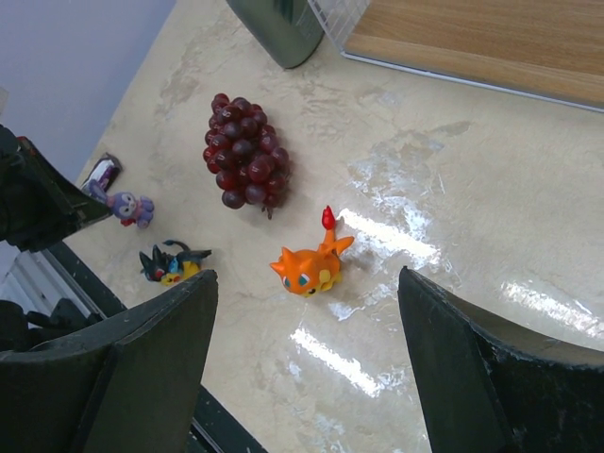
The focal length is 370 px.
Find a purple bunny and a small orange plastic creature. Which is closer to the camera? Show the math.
Purple bunny: at (130, 209), depth ≈ 46.8 cm
Small orange plastic creature: at (307, 273), depth ≈ 29.1 cm
Depths: 29.1 < 46.8
Closer: small orange plastic creature
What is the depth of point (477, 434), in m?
0.08
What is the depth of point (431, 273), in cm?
30.0
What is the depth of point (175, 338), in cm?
10.3
